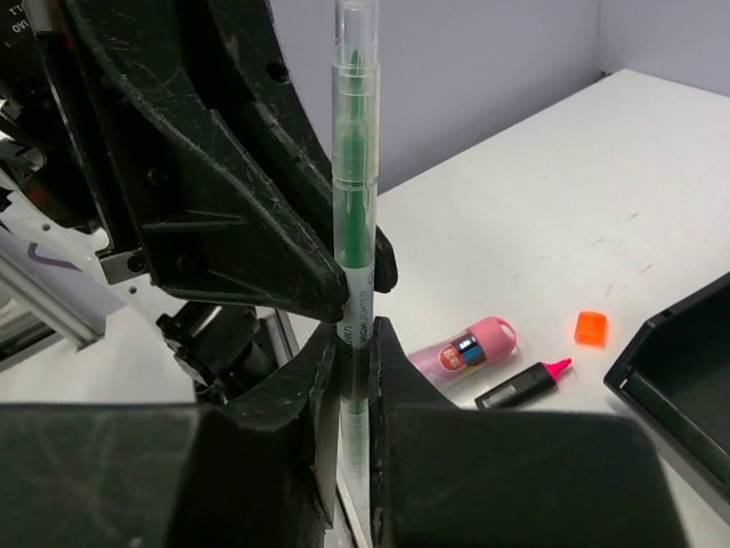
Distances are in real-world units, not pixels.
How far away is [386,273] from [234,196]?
0.04 m

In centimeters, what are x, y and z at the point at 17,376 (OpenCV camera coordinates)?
(-57.4, 16.9, 71.1)

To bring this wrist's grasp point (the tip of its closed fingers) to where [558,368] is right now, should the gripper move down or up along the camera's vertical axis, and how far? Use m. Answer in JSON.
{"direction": "down", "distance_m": 0.072}

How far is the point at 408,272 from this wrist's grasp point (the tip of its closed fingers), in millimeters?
444

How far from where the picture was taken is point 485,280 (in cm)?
53.8

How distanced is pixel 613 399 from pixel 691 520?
0.42 metres

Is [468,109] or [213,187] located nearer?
[213,187]

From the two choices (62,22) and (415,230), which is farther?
(415,230)

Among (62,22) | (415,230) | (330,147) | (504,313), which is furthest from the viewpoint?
(330,147)

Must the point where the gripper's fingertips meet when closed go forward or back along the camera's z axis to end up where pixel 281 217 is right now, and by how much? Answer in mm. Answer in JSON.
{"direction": "back", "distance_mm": 39}

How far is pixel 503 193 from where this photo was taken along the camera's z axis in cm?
64.1

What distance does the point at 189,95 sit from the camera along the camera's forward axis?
0.391 feet

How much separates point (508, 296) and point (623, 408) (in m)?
0.17

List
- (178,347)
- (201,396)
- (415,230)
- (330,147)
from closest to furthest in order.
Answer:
(178,347) < (201,396) < (415,230) < (330,147)

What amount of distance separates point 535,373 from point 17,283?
70.9 cm

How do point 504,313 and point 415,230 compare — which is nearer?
point 504,313

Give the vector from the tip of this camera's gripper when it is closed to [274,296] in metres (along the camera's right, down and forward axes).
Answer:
(-0.021, -0.012, -0.031)

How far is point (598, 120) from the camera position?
2.258 feet

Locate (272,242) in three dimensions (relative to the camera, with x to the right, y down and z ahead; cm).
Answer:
(-2.5, -0.7, 10.9)

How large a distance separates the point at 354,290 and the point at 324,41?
0.61 metres

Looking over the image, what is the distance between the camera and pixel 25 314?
2.809 ft

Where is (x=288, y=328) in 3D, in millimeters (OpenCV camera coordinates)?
(-114, 75, 589)

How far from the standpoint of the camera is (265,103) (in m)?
0.13

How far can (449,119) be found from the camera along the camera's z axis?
0.77 meters

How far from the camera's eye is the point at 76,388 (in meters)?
0.64

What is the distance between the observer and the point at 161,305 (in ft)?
1.38

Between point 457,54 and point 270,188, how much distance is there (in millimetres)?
695
